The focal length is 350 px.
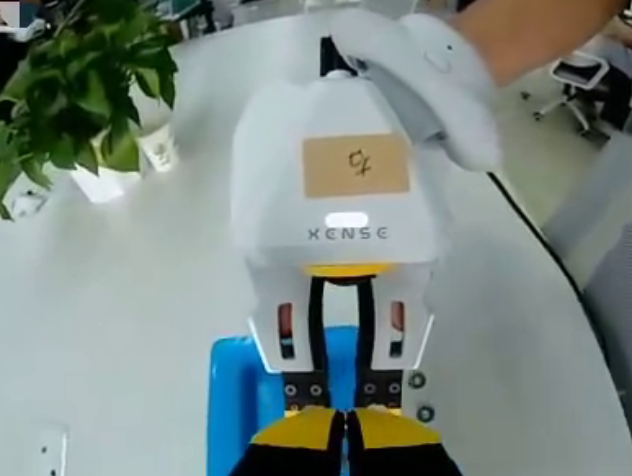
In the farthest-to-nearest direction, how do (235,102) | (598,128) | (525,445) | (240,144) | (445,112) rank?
(598,128)
(235,102)
(525,445)
(240,144)
(445,112)

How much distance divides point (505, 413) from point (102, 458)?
15.15 inches

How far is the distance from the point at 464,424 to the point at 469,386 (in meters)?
0.035

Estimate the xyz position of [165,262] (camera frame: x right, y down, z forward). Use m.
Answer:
(-0.191, 0.029, 0.408)

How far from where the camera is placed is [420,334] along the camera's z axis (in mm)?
151

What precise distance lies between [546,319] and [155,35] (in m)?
0.608

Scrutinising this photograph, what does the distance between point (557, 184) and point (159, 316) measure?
5.846ft

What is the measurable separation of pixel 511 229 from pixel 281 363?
0.330 meters

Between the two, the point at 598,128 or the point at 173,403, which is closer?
the point at 173,403

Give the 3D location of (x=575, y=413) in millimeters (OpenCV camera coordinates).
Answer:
(227, 153, 211)

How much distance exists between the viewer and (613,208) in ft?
0.882

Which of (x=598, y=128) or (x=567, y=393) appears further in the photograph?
(x=598, y=128)

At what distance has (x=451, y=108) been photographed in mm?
77

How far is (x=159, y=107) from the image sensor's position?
2.527 feet

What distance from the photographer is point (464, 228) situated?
1.231 feet

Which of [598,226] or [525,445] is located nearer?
[525,445]

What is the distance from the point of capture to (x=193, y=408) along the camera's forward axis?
0.278 meters

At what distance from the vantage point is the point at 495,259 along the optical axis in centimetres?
33.8

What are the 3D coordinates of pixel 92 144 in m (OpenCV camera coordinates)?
(-0.300, -0.126, 0.378)

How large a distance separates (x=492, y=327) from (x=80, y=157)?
528 millimetres

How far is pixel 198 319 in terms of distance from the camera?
34.4 cm

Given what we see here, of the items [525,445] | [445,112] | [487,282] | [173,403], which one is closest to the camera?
[445,112]

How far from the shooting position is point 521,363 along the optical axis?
257 mm
